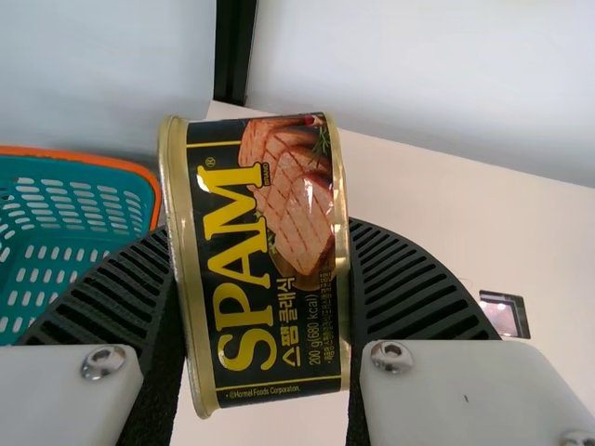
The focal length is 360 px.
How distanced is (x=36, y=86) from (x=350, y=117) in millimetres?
473

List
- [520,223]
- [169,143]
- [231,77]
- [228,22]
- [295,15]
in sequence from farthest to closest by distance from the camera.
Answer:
[520,223] → [231,77] → [295,15] → [228,22] → [169,143]

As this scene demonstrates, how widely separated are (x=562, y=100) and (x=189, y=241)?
0.573m

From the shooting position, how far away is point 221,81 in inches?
17.83

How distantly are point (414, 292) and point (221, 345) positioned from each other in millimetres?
52

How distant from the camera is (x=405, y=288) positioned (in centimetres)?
9.1

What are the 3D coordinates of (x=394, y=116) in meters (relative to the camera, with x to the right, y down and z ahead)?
(0.143, -0.148, 0.532)

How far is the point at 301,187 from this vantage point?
9.5 cm

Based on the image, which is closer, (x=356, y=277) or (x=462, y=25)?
(x=356, y=277)

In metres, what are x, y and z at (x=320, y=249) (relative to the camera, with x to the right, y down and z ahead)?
(0.006, 0.009, 0.096)

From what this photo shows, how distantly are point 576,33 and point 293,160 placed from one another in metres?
0.480

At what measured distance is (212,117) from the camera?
0.460 metres

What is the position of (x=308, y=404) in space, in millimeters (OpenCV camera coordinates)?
(10, 176, 338)

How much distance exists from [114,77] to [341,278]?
1.766 ft

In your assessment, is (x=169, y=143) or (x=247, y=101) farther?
(x=247, y=101)

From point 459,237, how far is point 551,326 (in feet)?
0.489

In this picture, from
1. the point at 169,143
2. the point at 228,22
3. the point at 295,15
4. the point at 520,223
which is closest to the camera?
the point at 169,143

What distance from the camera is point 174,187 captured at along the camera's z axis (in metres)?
0.092

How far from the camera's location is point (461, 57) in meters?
0.440

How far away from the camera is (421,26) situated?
410mm

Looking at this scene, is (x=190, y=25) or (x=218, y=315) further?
(x=190, y=25)

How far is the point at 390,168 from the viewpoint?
19.22 inches

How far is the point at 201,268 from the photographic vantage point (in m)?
0.094
